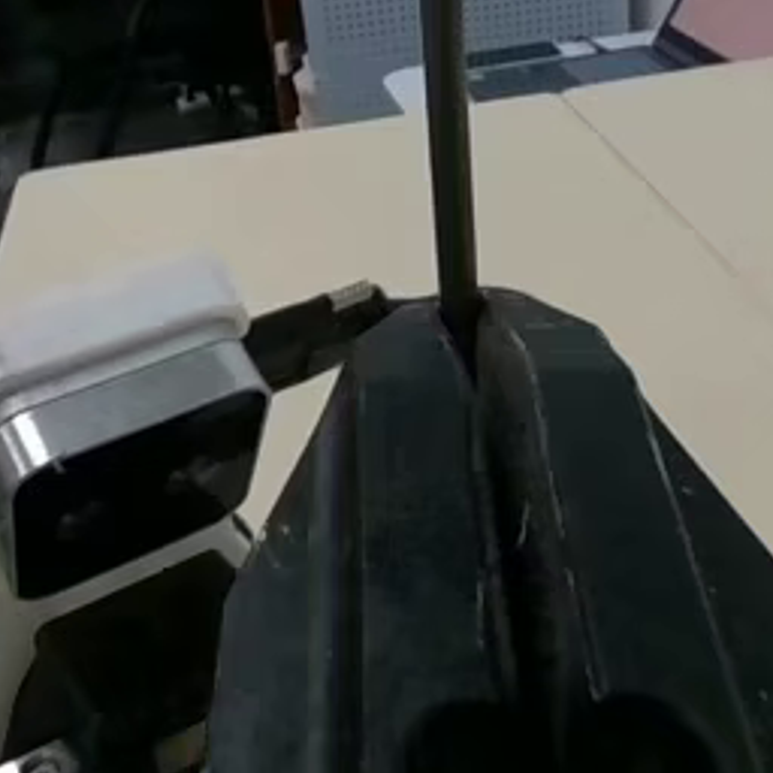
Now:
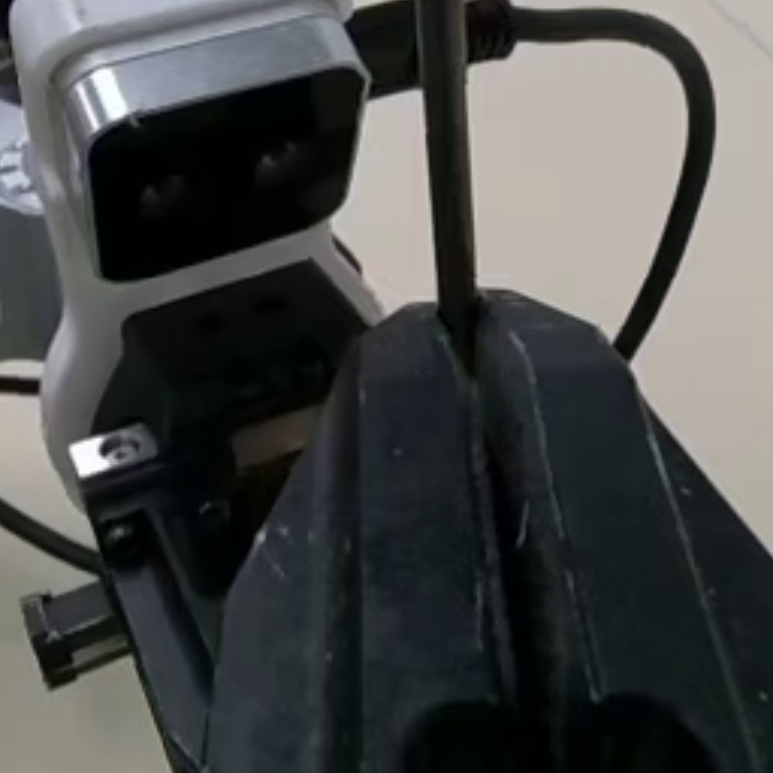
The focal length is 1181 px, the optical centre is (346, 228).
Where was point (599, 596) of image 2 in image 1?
on the gripper
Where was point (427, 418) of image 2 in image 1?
on the gripper
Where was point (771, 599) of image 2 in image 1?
on the gripper
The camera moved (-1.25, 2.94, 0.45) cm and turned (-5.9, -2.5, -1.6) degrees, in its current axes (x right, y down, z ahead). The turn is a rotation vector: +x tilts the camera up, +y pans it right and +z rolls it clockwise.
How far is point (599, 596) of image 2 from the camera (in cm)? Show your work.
Same point in image 1: it moves with the camera, so can't triangulate
Estimated depth ≈ 6.2 cm
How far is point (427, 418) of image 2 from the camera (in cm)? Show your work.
Same point in image 1: it moves with the camera, so can't triangulate
Estimated depth ≈ 7.5 cm
